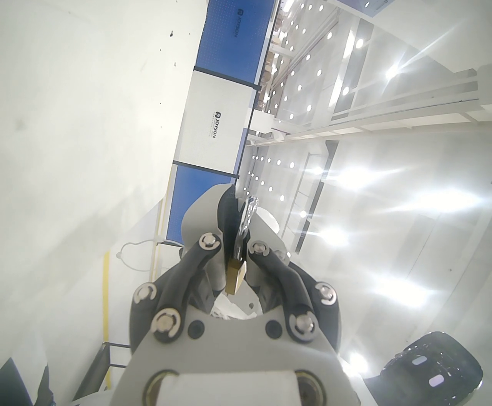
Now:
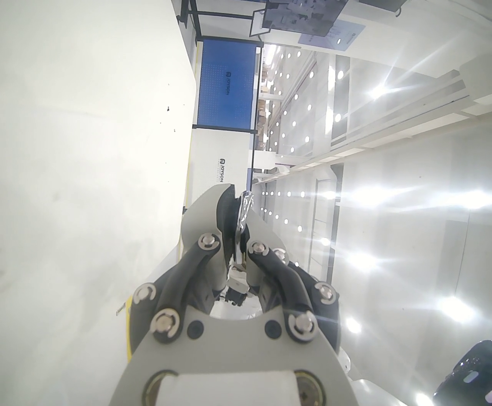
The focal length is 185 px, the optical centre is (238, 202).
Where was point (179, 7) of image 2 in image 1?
out of view
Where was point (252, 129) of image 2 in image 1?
[256, 84]
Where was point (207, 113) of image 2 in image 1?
[209, 54]
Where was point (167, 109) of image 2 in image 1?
[171, 34]
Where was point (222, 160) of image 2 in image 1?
[218, 113]
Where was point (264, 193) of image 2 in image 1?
[254, 157]
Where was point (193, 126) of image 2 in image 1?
[194, 67]
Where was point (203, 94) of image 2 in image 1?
[207, 30]
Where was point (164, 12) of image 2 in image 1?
out of view
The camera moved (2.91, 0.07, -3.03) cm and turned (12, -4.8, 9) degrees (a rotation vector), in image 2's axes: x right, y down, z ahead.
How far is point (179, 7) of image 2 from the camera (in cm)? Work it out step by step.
Match in image 1: out of view, so can't triangulate
Estimated depth ≈ 185.0 cm
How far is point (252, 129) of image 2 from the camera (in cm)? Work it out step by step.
Match in image 1: (256, 84)
Lens distortion: small
With the camera's turn undone = (256, 84) rotated by (-12, 4.8, -9) degrees = (255, 130)
Parallax in x = 255 - 252 = 3 px, too small to triangulate
Estimated depth ≈ 303.5 cm
